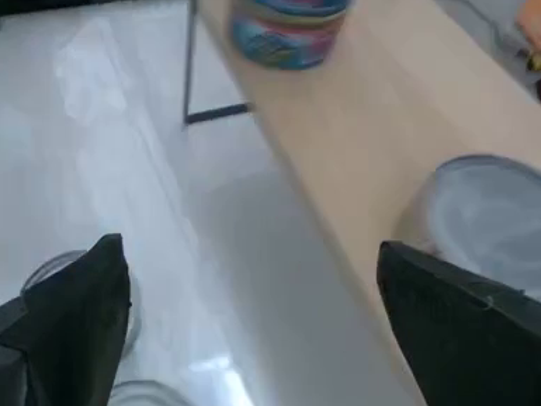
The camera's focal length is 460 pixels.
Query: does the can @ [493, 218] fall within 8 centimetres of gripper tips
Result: No
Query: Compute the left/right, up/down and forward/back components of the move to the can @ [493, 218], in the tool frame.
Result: Right 12.3 centimetres, down 3.9 centimetres and forward 10.3 centimetres
